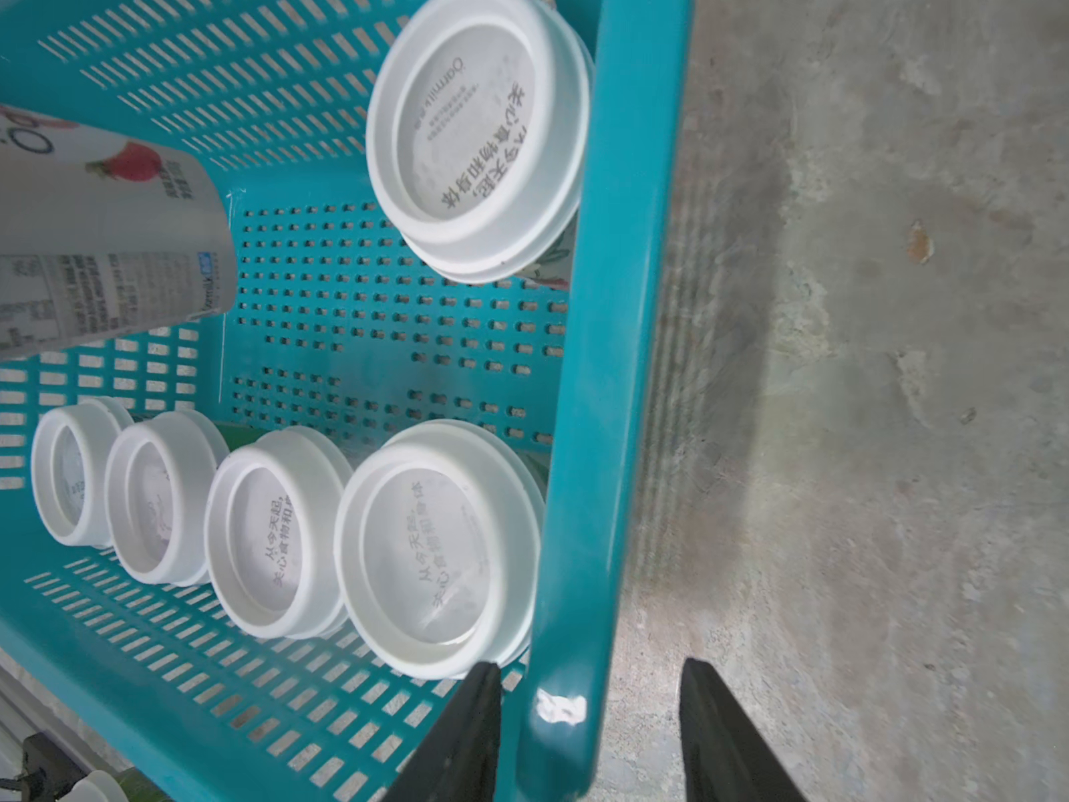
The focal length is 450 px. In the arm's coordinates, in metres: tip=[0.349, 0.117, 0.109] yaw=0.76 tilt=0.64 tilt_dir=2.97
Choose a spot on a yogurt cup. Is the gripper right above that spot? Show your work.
Yogurt cup: at (77, 432)
Spot straight below the gripper: (593, 679)
Error right in the picture ≈ -0.271 m
Error up in the picture ≈ 0.050 m
Picture right, in the arm's axes = (cos(yaw), sin(yaw)) = (cos(0.76), sin(0.76)) = (0.725, 0.689)
Picture up, in the arm's axes = (-sin(yaw), cos(yaw)) = (-0.689, 0.725)
Move = error right × picture right + error up × picture up = -0.271 × (0.725, 0.689) + 0.050 × (-0.689, 0.725) = (-0.231, -0.150) m
Target = tip + move = (0.349, 0.117) + (-0.231, -0.150) = (0.118, -0.033) m
Distance to move = √((-0.231)² + (-0.150)²) = 0.275 m
Lined up (within 0.02 m)? 0.275 ≥ 0.02, so no
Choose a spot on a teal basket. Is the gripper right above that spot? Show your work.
Teal basket: at (353, 346)
Spot straight below the gripper: (593, 679)
Error right in the picture ≈ -0.187 m
Error up in the picture ≈ 0.096 m
Picture right, in the arm's axes = (cos(yaw), sin(yaw)) = (cos(0.76), sin(0.76)) = (0.725, 0.689)
Picture up, in the arm's axes = (-sin(yaw), cos(yaw)) = (-0.689, 0.725)
Move = error right × picture right + error up × picture up = -0.187 × (0.725, 0.689) + 0.096 × (-0.689, 0.725) = (-0.202, -0.059) m
Target = tip + move = (0.349, 0.117) + (-0.202, -0.059) = (0.147, 0.058) m
Distance to move = √((-0.202)² + (-0.059)²) = 0.210 m
Lined up (within 0.02 m)? 0.210 ≥ 0.02, so no
